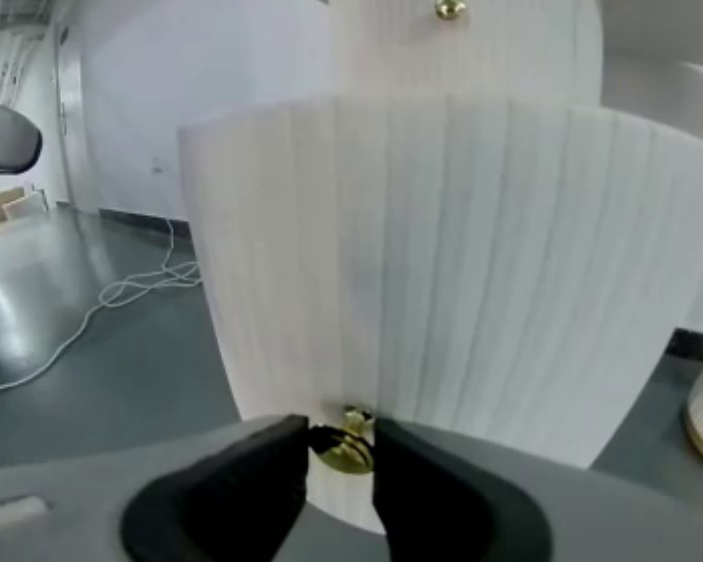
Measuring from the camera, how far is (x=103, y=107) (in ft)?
5.218

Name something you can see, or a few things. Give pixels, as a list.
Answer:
- small brass knob (341, 446)

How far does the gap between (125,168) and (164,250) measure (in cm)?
86.7

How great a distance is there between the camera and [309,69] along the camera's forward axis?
2.810 feet

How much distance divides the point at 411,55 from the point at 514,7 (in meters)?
0.108

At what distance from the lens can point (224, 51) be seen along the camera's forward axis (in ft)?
3.197

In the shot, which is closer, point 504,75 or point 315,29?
point 504,75

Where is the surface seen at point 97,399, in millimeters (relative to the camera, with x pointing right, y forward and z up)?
(-602, 573, -290)

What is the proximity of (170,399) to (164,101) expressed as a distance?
1.445 meters

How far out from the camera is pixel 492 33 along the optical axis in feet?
0.706

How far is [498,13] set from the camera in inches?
8.10

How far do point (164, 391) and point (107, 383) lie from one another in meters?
0.174

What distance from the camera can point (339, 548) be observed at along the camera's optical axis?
0.386 meters

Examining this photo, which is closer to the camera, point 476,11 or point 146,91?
point 476,11

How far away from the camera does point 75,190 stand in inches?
93.72

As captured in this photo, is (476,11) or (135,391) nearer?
(476,11)

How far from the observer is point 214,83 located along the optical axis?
1.056m

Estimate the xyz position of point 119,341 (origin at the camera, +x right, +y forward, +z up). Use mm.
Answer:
(-677, 755, -183)
